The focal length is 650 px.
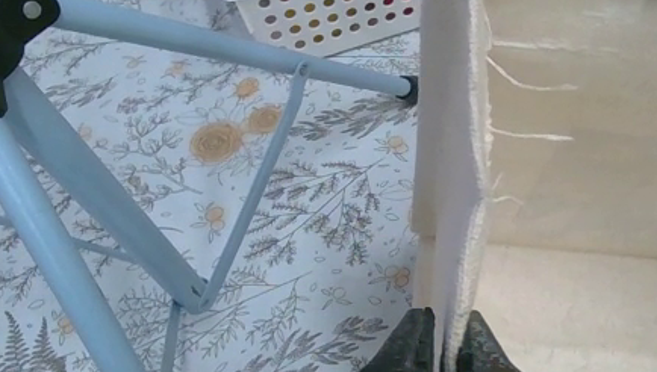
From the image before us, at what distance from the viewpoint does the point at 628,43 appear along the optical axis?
0.188m

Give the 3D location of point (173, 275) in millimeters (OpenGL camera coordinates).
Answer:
(-80, -49, -363)

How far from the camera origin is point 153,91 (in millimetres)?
564

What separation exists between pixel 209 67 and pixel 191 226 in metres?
0.152

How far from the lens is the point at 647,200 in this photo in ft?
0.936

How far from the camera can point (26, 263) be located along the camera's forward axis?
0.491 meters

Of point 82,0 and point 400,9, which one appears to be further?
point 400,9

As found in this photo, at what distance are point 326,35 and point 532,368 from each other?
30.9cm

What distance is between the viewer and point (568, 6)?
17.8 centimetres

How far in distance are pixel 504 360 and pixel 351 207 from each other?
0.358 m

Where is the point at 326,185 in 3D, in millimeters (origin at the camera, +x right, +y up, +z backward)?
(1, 0, -476)

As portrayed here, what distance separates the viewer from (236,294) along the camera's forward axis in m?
0.441

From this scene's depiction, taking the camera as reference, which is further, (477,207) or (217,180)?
(217,180)

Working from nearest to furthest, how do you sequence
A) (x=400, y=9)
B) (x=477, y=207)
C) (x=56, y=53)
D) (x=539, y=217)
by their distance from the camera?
(x=477, y=207)
(x=539, y=217)
(x=400, y=9)
(x=56, y=53)

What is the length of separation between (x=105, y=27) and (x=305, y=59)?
126 mm

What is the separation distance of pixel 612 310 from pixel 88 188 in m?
0.268

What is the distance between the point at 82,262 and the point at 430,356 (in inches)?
6.43

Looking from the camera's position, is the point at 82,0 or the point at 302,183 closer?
the point at 82,0

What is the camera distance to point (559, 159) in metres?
0.261

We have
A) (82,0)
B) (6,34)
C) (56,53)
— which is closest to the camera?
(6,34)

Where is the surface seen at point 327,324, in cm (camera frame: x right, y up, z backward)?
(0.1, -8.8, -41.4)

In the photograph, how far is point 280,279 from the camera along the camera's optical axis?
440 mm

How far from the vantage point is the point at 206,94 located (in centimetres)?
55.1
